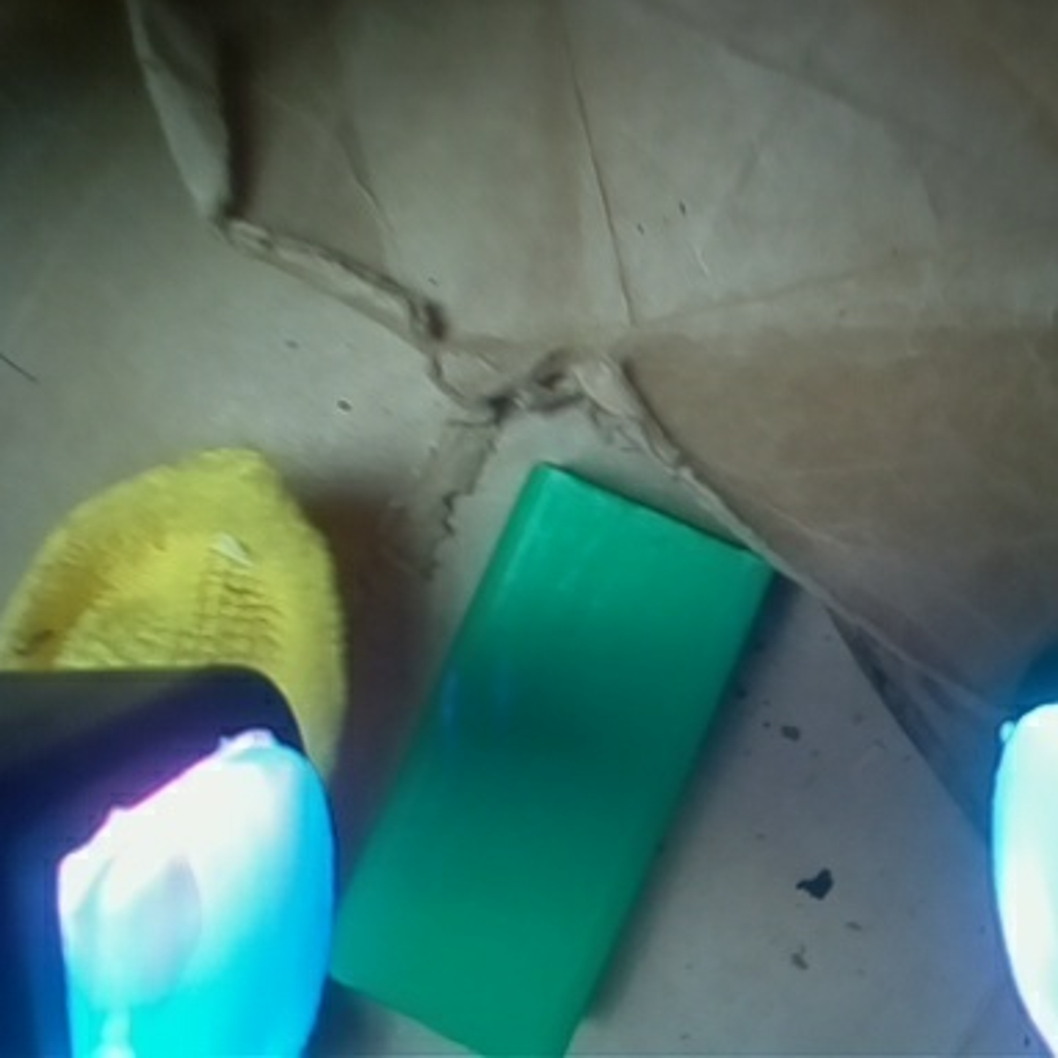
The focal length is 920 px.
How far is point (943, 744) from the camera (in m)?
0.099
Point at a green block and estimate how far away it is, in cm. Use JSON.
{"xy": [573, 700], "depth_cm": 9.8}
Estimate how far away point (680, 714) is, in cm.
9.7
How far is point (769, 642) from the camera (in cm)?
11.0
